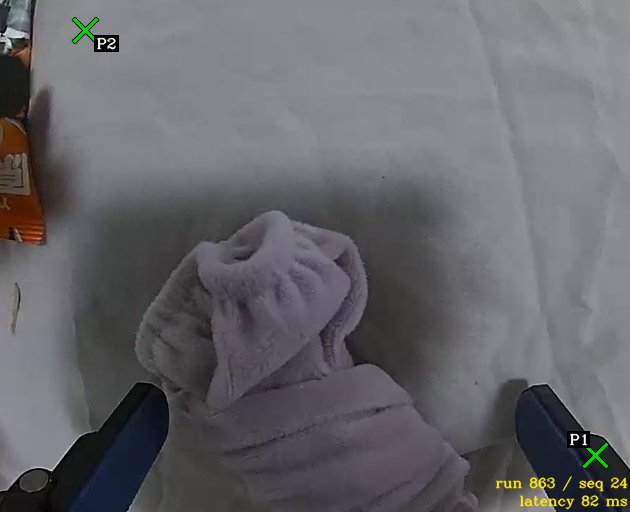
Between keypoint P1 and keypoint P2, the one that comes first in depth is keypoint P1.
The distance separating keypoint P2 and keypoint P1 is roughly 6.5 inches.
